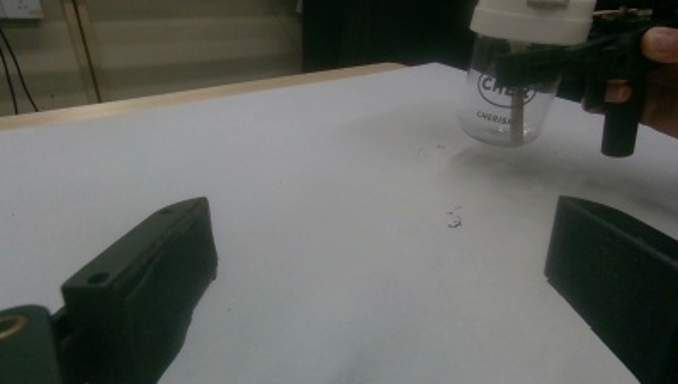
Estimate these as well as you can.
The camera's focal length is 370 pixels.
- In this picture, how far from the camera is point (342,121)?
- 0.405 metres.
- closest to cam between point (107,131) and point (525,46)?
- Point (525,46).
- Estimate, in the real 3D scene, the distance from point (56,146) to point (525,46).
- 0.374 metres.
- Which lies at the greater depth: point (541,230) or point (56,146)?
- Point (56,146).
- Work out how far point (274,259) is from the camera's viewpoint.
- 0.214 metres.
